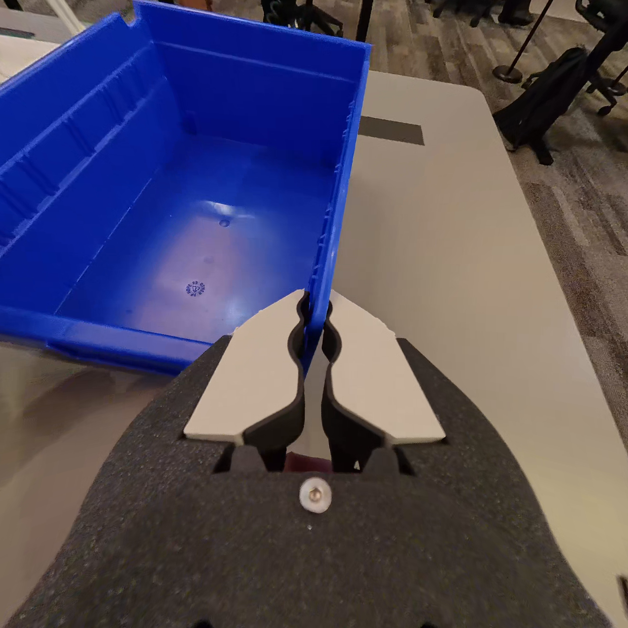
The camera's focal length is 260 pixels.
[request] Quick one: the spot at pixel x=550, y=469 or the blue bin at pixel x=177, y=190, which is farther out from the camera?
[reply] The blue bin at pixel x=177, y=190
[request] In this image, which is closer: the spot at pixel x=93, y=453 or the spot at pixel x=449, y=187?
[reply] The spot at pixel x=93, y=453
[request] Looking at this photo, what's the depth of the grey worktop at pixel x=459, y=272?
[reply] 10.1 inches
